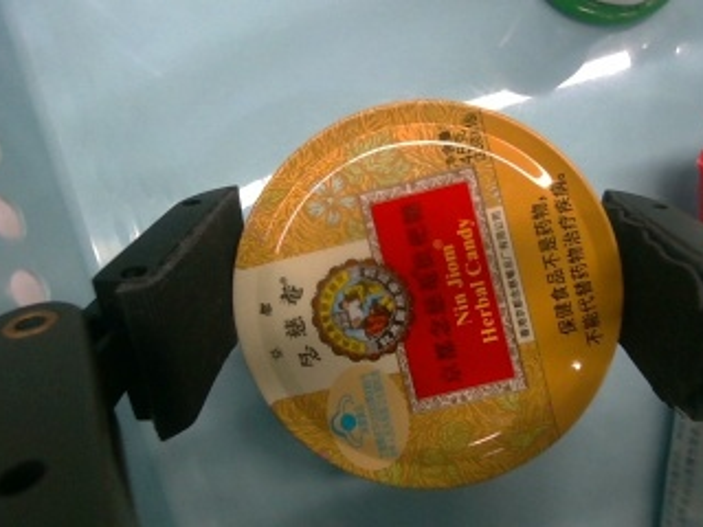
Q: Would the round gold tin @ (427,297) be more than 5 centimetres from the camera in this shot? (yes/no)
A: yes
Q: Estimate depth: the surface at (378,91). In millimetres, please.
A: Relative to the camera, the surface at (378,91) sits at a depth of 110 millimetres.
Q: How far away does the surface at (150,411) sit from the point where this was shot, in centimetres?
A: From where the picture was taken, the surface at (150,411) is about 6.4 centimetres away.
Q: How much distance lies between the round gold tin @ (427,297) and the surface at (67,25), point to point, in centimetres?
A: In the real scene, the round gold tin @ (427,297) and the surface at (67,25) are separated by 10.7 centimetres, point to point.
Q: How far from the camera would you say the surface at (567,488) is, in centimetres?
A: The z-distance from the camera to the surface at (567,488) is 10.7 centimetres.
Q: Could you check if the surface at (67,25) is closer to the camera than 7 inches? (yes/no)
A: yes
